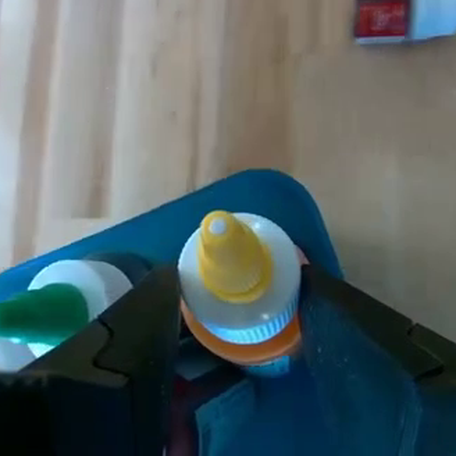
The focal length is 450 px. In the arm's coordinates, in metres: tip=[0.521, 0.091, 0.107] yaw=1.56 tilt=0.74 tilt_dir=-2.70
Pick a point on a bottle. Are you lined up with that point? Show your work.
Bottle: at (396, 17)
Spot straight below the gripper: (248, 288)
Offset right in the picture ≈ 0.048 m
Offset up in the picture ≈ 0.115 m
Picture right, in the arm's axes = (cos(yaw), sin(yaw)) = (cos(1.56), sin(1.56)) = (0.011, 1.000)
Picture up, in the arm's axes = (-sin(yaw), cos(yaw)) = (-1.000, 0.011)
Move = offset right × picture right + offset up × picture up = 0.048 × (0.011, 1.000) + 0.115 × (-1.000, 0.011) = (-0.114, 0.049) m
Target = tip + move = (0.521, 0.091) + (-0.114, 0.049) = (0.407, 0.140) m
Length of the move = √((-0.114)² + 0.049²) = 0.124 m
Lined up (within 0.02 m)? 0.124 ≥ 0.02, so no
